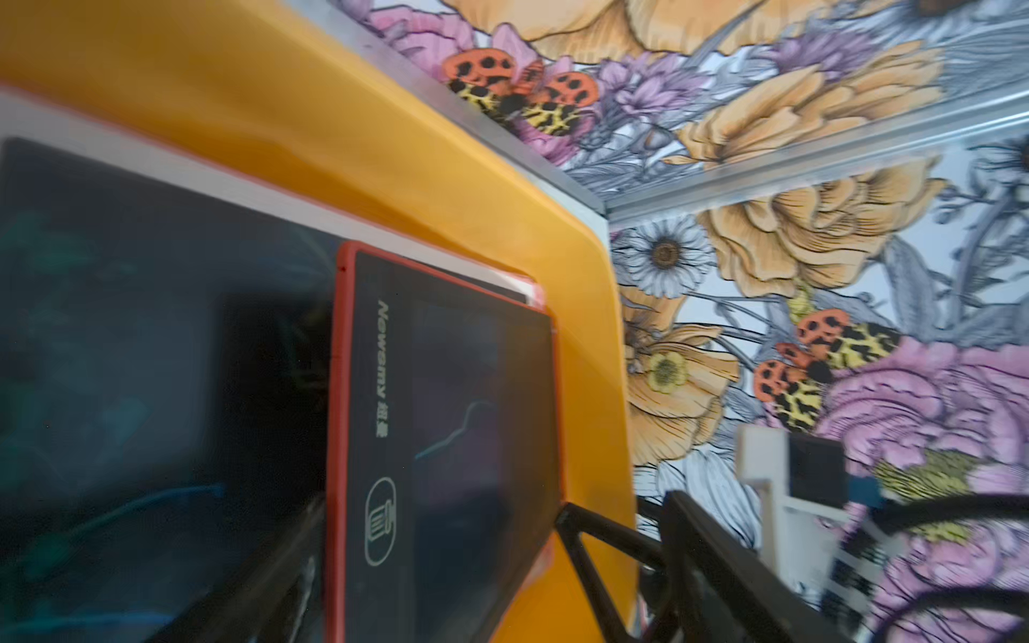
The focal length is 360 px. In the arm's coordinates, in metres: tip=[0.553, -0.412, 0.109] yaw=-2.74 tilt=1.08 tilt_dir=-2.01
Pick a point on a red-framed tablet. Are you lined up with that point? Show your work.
Red-framed tablet: pixel (445, 458)
Going straight down, the gripper lands at: (409, 489)
Error right in the picture ≈ 0.021 m
Error up in the picture ≈ 0.005 m
Picture right, in the arm's axes = (cos(yaw), sin(yaw)) = (cos(-2.74), sin(-2.74)) = (-0.920, -0.391)
Picture up, in the arm's axes = (-sin(yaw), cos(yaw)) = (0.391, -0.920)
Move = error right × picture right + error up × picture up = 0.021 × (-0.920, -0.391) + 0.005 × (0.391, -0.920) = (-0.017, -0.013) m
Target = tip + move = (0.553, -0.412) + (-0.017, -0.013) = (0.536, -0.425) m
Length of the move = √((-0.017)² + (-0.013)²) = 0.021 m
Lined up (within 0.02 m)? 0.021 ≥ 0.02, so no
